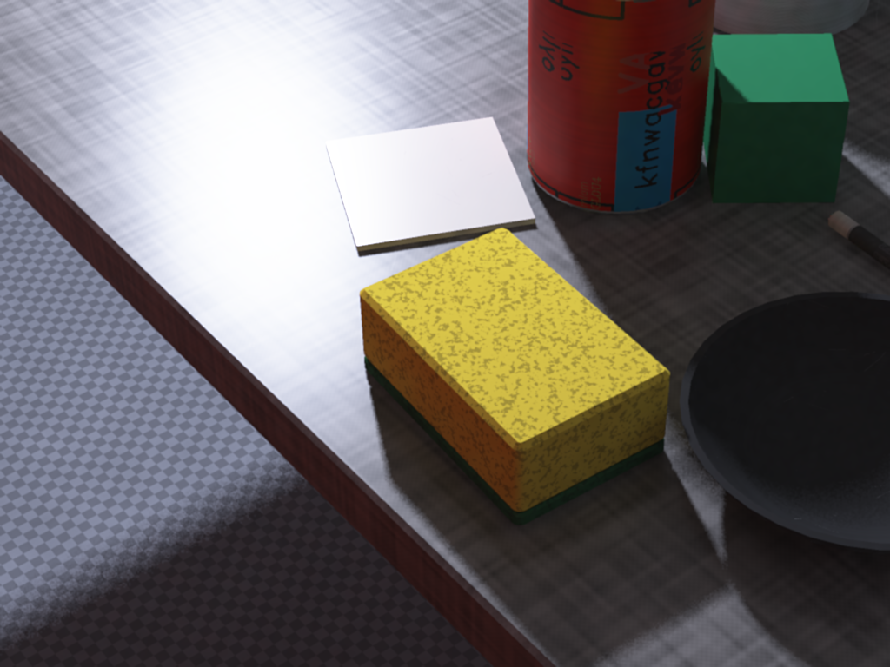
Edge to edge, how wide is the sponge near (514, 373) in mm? 74 mm
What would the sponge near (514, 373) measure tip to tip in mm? 108 mm
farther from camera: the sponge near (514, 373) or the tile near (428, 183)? The tile
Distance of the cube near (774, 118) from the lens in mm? 728 mm
